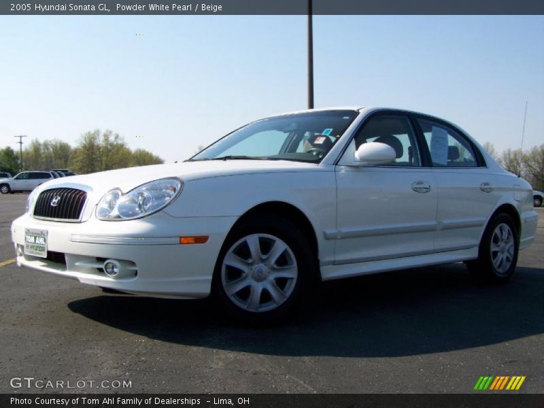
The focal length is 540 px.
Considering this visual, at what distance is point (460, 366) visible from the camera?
298 centimetres

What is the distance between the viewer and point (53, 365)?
279 cm

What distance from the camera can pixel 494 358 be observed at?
314 cm

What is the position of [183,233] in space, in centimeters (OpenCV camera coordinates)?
(-52, 17, 322)

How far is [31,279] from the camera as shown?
5.04m

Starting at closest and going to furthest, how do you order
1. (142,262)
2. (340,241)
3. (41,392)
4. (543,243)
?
(41,392)
(142,262)
(340,241)
(543,243)

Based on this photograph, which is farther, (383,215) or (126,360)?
(383,215)

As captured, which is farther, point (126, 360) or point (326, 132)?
point (326, 132)

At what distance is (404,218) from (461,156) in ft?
4.42

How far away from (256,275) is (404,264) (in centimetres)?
148

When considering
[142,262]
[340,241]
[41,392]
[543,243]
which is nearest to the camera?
[41,392]

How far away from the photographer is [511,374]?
9.57ft

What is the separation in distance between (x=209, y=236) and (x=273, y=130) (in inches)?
70.5

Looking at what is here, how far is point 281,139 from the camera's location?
4.63 meters

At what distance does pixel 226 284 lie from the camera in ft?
11.3

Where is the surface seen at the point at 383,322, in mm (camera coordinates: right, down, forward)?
(785, 832, 3820)

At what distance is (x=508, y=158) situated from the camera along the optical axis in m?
72.8

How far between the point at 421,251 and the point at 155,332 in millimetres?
2357

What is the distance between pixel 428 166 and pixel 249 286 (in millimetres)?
2140

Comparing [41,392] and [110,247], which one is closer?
[41,392]

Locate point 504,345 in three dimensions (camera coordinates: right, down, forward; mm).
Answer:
(1460, 885, 3414)

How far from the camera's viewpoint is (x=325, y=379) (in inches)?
107

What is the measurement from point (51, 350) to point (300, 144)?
2.41m
